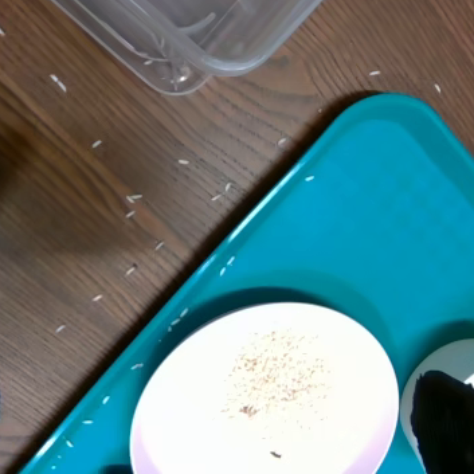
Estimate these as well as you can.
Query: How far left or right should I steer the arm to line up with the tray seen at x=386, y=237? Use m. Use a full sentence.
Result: Lining my fingers up with the tray seen at x=386, y=237 takes a sideways move of 0.122 m to the right.
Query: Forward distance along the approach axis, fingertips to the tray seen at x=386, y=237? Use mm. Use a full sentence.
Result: The forward offset of the tray seen at x=386, y=237 from the gripper's fingertips along the approach axis is 195 mm.
